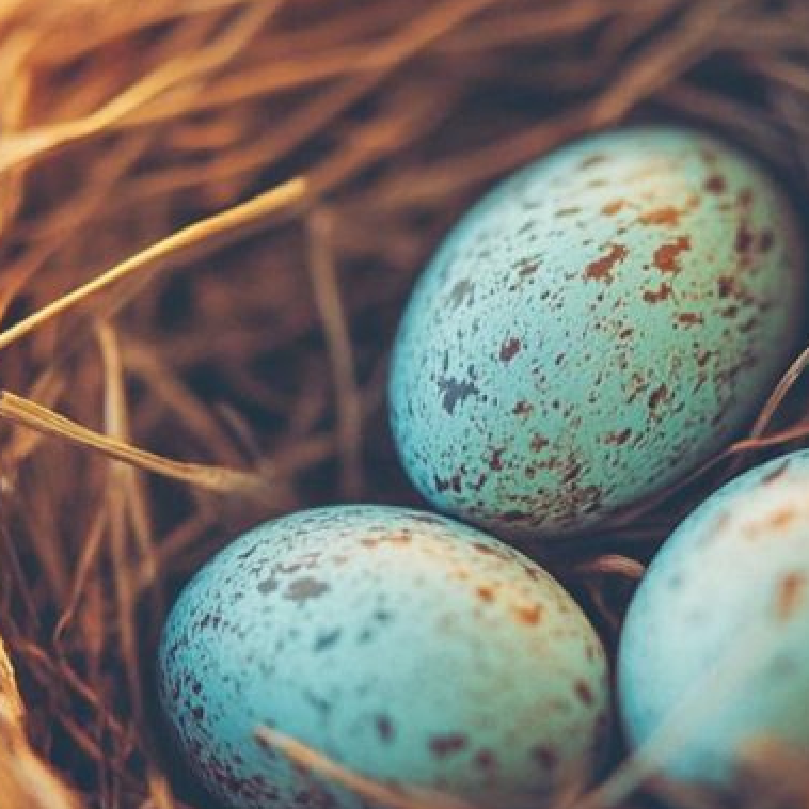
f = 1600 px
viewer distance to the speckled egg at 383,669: 9.9 cm
